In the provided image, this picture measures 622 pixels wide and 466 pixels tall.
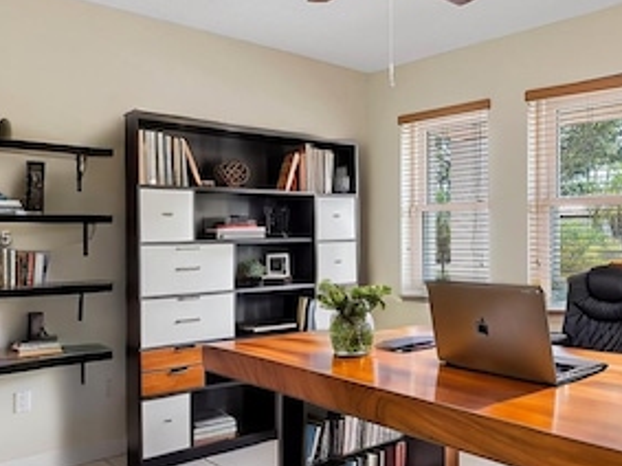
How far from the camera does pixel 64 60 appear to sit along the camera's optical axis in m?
3.88

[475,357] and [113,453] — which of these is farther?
[113,453]

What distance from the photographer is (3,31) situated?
3712 mm

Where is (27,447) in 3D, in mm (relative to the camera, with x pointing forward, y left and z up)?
(3762, 1465, -1147)

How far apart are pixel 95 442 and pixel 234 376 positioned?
1852mm

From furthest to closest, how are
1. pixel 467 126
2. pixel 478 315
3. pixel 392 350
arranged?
pixel 467 126, pixel 392 350, pixel 478 315

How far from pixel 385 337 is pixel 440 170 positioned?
2.22 m

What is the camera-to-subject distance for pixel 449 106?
4432mm

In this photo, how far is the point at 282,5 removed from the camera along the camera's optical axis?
12.4ft

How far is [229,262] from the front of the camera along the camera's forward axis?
409 cm

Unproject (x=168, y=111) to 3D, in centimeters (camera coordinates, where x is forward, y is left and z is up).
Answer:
(422, 84, 76)

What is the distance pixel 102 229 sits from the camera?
13.0 feet

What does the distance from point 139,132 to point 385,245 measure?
6.66 ft

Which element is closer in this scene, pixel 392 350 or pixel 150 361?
pixel 392 350

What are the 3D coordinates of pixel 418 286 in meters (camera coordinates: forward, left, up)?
(4.82, -0.84, -0.41)

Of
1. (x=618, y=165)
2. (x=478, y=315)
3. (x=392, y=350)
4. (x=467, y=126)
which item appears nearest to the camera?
(x=478, y=315)

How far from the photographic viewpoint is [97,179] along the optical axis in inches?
156

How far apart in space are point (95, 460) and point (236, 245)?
1.46m

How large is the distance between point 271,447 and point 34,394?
1325 millimetres

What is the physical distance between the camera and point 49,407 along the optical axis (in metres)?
3.83

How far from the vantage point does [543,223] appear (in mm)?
3868

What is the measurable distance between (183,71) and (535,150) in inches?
90.0

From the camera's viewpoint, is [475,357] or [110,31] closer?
[475,357]
